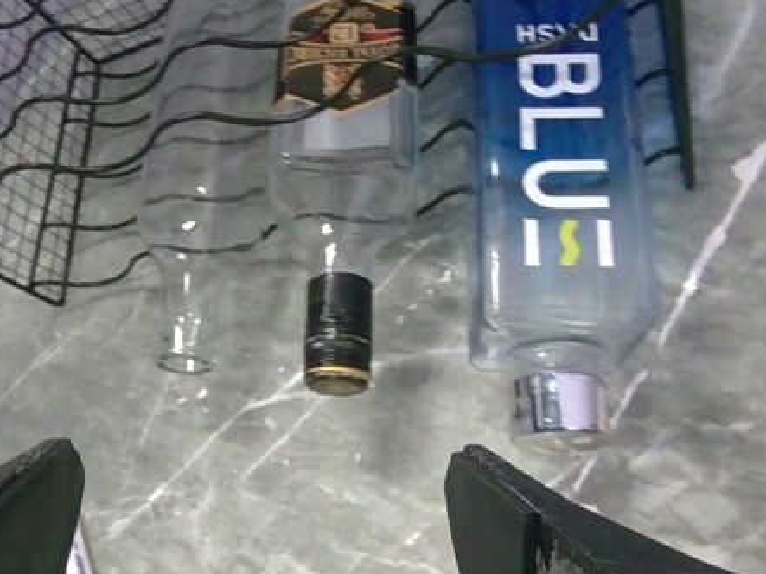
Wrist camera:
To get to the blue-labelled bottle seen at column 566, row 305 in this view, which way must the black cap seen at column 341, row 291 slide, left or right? Right
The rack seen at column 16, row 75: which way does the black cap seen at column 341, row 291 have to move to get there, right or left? Left
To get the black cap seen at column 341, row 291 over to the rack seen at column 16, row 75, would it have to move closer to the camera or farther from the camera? Farther
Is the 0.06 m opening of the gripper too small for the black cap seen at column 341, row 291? No
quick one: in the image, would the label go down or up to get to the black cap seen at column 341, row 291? Down
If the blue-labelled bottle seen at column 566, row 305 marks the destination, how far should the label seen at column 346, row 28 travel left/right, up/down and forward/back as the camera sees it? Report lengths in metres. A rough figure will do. Right: 0.07 m, down: 0.13 m, back: 0.07 m
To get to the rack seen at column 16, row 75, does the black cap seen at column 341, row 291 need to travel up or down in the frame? Up
